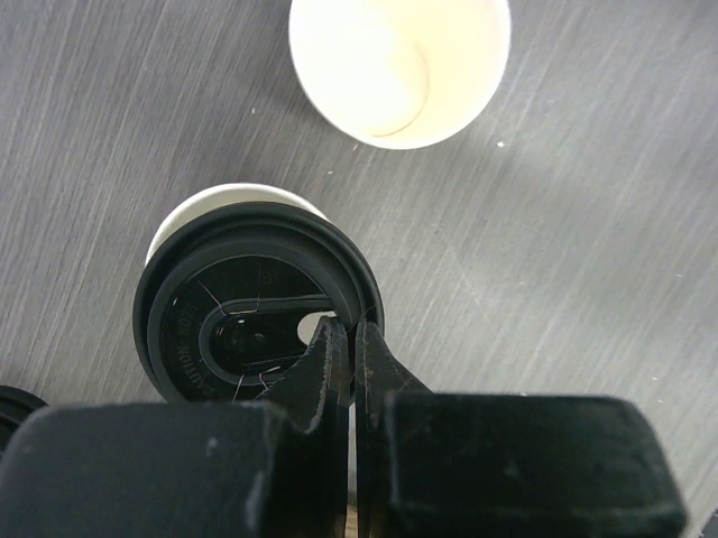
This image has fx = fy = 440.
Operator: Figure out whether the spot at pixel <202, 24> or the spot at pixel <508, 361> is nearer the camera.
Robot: Going with the spot at pixel <202, 24>.
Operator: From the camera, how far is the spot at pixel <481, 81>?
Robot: That's 18.6cm.
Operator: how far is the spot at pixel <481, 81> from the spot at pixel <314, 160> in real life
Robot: That's roughly 11.6cm.
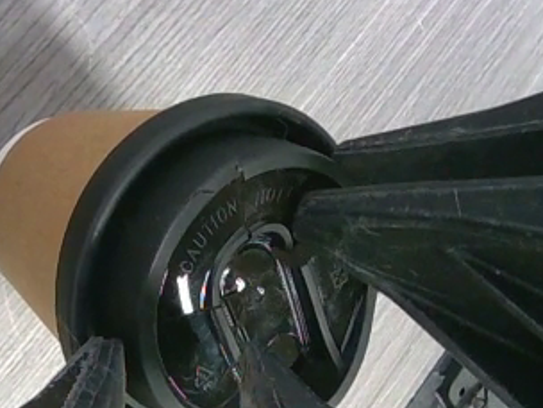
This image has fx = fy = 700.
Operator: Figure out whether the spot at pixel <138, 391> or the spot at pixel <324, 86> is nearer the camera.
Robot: Going with the spot at pixel <138, 391>.
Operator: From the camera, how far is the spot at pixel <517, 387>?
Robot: That's 15.5cm.
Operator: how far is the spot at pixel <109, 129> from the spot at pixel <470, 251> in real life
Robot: That's roughly 8.6cm.
